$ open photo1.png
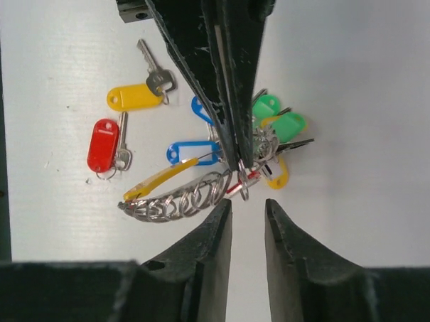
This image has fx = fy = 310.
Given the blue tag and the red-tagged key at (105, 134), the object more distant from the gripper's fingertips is the red-tagged key.
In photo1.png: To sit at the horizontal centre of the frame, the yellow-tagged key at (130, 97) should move right.
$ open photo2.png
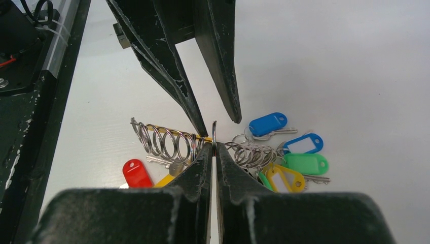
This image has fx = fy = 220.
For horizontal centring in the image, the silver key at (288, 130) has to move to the left.
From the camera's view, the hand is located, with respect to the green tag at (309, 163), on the left.
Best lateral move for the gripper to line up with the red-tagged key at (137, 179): left.
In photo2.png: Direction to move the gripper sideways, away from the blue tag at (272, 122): left.
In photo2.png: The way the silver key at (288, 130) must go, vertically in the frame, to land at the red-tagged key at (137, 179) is down.
